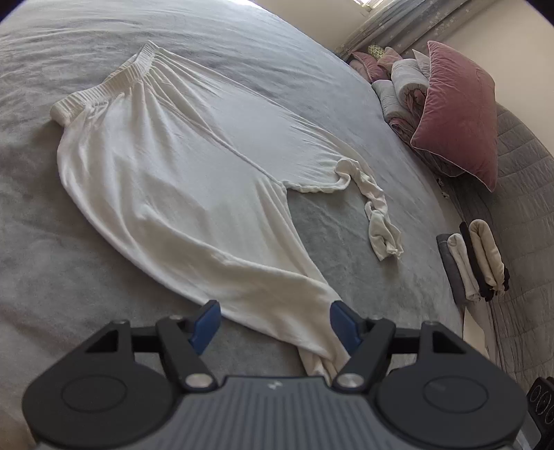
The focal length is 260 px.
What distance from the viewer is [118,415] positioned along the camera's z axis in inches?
1.69

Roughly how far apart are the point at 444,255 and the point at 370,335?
0.650m

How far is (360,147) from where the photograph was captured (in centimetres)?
54.3

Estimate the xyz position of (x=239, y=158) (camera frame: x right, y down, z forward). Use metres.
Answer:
(-0.039, -0.095, 0.274)

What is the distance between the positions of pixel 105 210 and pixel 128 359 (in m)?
0.138

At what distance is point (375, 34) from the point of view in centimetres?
157.6

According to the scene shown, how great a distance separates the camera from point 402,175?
2.126ft

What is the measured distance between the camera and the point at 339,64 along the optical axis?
1.033m

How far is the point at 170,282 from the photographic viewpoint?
170 mm

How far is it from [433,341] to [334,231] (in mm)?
251

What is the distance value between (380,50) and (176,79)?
2127mm

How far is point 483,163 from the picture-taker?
0.717m

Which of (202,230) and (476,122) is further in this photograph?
(476,122)

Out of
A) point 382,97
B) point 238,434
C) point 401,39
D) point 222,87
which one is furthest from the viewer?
point 401,39

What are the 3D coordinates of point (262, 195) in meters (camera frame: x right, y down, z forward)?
(-0.012, -0.051, 0.266)

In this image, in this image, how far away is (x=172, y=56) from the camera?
0.296 metres

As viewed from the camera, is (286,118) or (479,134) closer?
(286,118)

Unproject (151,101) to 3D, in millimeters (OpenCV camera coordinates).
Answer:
(-138, -159, 232)

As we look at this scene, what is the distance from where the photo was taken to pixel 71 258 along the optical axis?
135 mm

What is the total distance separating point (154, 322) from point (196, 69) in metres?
0.362

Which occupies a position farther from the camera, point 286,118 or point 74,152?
point 286,118

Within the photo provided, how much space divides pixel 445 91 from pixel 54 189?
1158mm

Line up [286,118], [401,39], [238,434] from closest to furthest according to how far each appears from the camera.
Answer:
[238,434] < [286,118] < [401,39]
